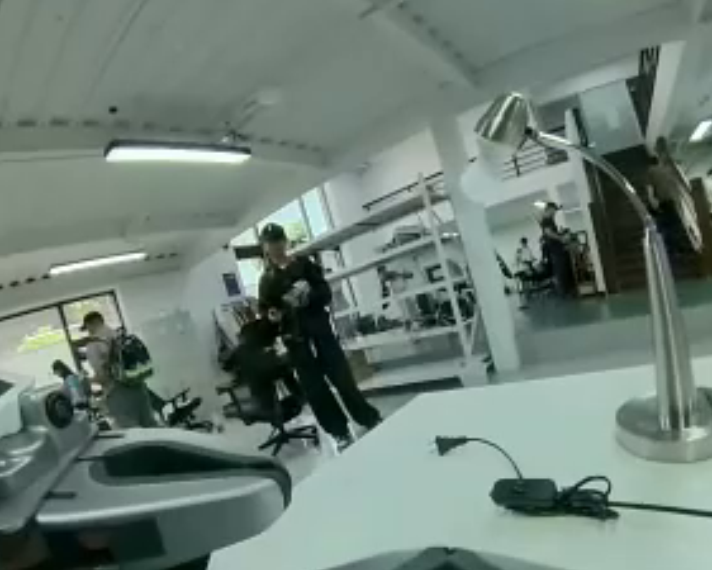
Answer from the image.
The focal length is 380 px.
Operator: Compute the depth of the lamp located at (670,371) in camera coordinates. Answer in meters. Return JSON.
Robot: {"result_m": 0.32}
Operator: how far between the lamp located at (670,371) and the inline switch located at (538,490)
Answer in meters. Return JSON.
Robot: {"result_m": 0.21}
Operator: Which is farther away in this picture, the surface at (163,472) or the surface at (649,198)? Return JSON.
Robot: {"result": "surface at (649,198)"}
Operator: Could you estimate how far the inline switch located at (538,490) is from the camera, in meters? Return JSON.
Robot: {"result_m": 0.30}
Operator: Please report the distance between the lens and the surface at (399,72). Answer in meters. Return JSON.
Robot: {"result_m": 3.31}
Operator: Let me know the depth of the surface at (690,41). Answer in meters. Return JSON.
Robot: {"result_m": 2.43}
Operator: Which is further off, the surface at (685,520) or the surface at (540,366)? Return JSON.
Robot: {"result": "surface at (540,366)"}
